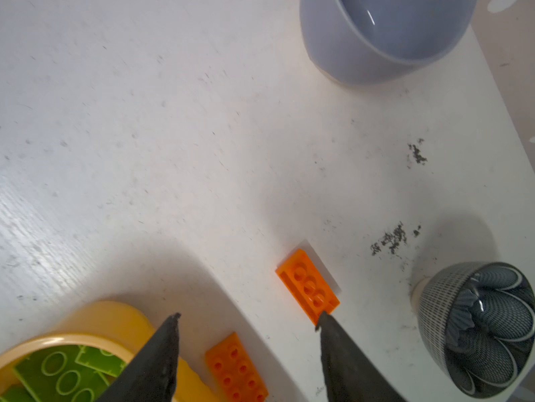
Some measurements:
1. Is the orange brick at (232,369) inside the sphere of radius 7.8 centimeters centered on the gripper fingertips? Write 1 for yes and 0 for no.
0
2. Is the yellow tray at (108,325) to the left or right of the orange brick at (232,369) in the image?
left
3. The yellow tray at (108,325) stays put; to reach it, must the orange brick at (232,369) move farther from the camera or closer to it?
closer
